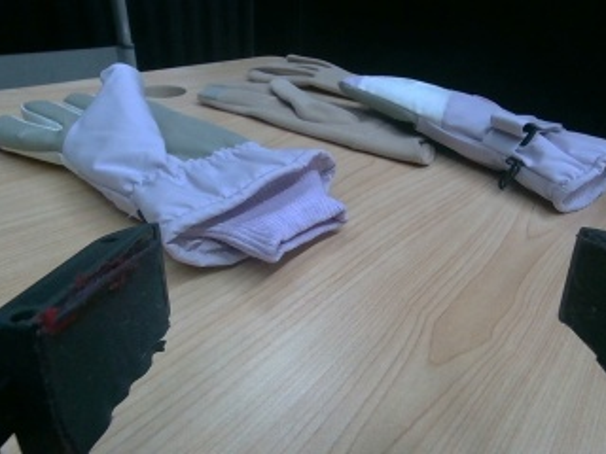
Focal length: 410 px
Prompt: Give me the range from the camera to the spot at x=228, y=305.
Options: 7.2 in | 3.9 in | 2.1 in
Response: 7.2 in

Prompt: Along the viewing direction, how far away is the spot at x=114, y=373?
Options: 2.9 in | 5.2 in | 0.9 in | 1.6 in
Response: 2.9 in

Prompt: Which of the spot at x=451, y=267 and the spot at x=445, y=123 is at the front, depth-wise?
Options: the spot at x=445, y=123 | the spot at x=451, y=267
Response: the spot at x=451, y=267

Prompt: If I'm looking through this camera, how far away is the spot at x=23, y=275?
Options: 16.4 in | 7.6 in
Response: 7.6 in

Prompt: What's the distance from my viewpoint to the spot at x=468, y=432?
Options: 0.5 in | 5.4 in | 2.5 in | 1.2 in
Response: 5.4 in

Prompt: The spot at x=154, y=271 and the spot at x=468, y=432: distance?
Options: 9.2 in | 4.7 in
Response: 4.7 in

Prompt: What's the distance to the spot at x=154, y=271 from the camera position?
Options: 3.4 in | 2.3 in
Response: 3.4 in

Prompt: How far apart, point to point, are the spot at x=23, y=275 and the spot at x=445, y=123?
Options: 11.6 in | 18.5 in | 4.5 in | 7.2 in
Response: 11.6 in

